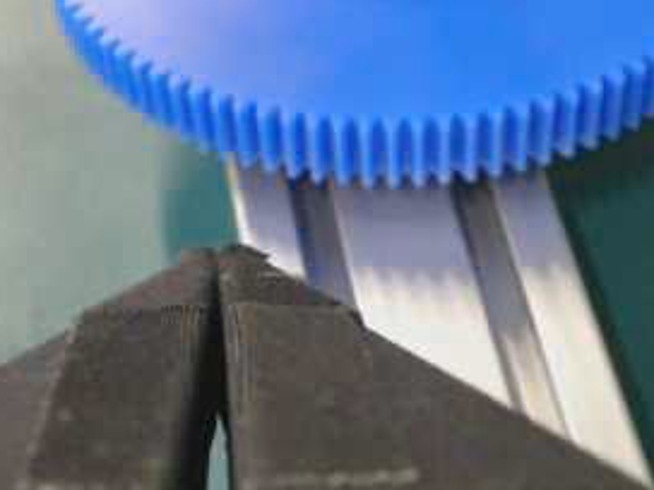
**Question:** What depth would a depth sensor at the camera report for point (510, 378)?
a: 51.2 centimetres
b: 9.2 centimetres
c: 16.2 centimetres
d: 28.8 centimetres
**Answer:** d

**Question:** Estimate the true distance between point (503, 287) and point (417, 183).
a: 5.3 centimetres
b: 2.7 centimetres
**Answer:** b

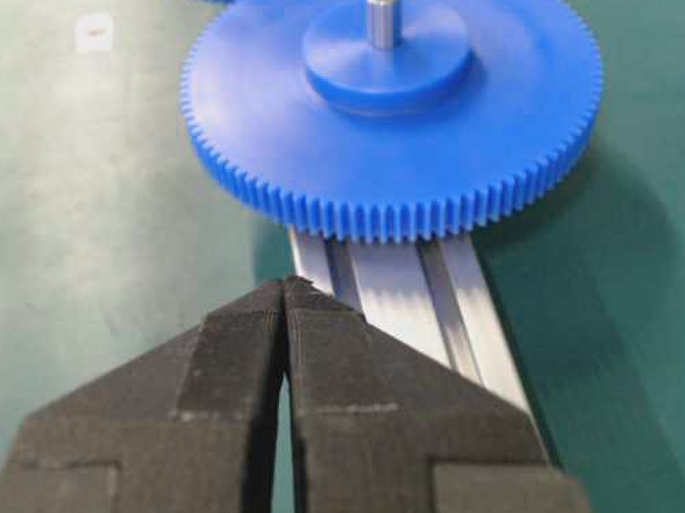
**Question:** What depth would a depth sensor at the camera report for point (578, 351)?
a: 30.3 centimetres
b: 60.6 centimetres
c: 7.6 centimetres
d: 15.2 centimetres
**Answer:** a

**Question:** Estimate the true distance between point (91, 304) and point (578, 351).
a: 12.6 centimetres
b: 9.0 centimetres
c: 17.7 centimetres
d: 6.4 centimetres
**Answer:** c

